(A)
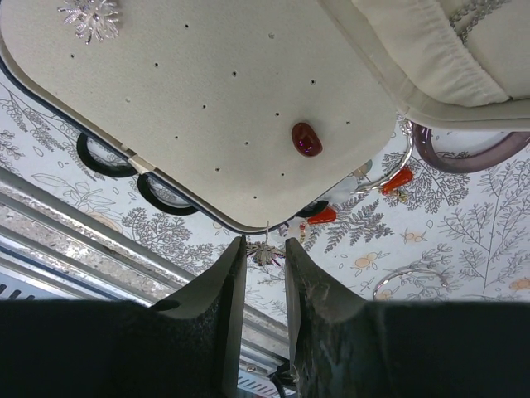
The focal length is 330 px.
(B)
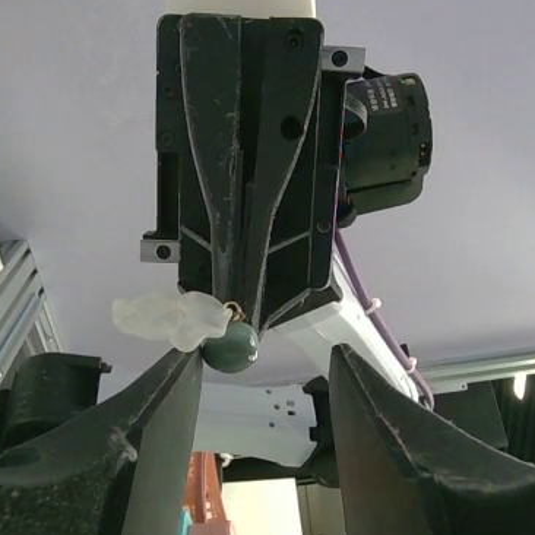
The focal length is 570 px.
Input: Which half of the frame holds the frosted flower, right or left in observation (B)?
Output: left
